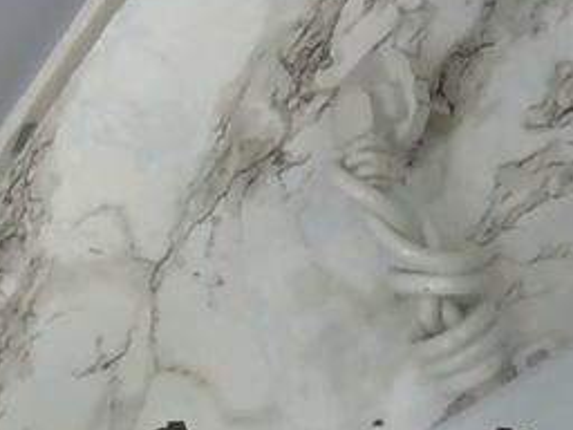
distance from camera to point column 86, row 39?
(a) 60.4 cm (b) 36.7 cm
b
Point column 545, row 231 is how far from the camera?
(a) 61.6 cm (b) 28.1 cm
b
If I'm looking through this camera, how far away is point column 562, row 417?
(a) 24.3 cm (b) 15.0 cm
a
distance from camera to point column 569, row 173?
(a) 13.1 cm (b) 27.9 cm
b
